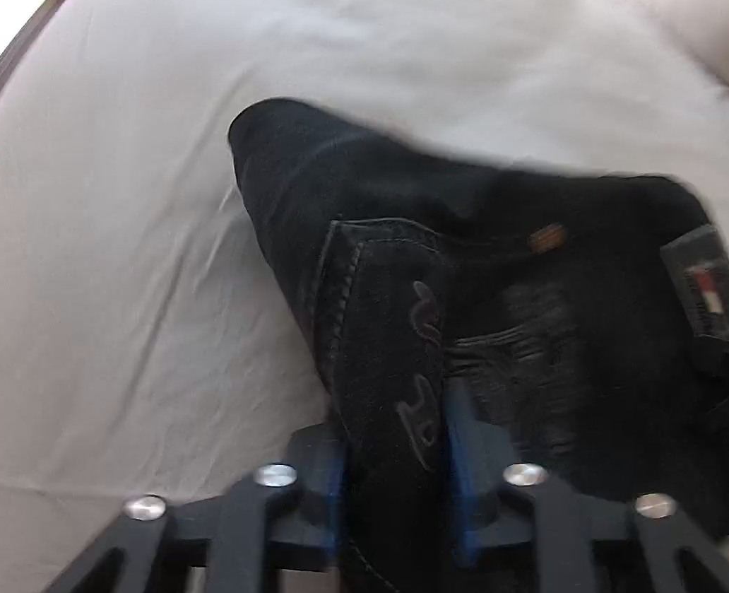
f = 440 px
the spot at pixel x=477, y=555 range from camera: 66 mm.
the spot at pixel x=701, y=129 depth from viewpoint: 446 mm.
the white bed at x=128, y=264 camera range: 183 mm.
